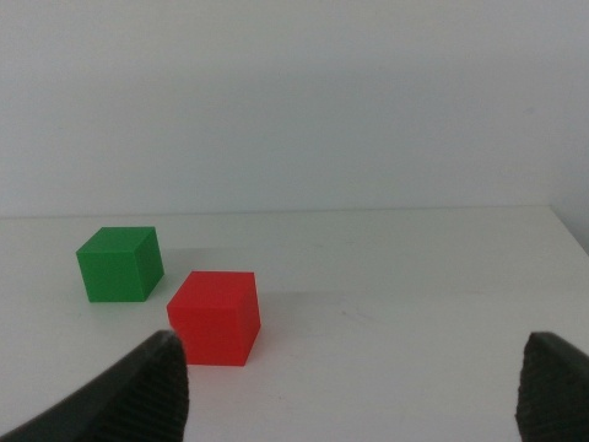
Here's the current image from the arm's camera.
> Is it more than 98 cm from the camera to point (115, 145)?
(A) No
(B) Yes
(A)
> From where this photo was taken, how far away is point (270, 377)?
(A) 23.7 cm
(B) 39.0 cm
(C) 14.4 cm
(B)
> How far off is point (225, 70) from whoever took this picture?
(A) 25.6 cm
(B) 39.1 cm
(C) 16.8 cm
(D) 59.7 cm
(D)
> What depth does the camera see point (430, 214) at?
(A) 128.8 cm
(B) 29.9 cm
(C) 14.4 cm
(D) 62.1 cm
(D)
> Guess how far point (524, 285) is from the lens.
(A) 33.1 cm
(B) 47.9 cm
(B)
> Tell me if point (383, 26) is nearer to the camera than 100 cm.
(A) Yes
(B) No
(A)
